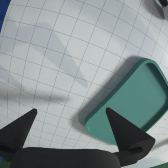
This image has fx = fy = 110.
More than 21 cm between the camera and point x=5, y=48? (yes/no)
No
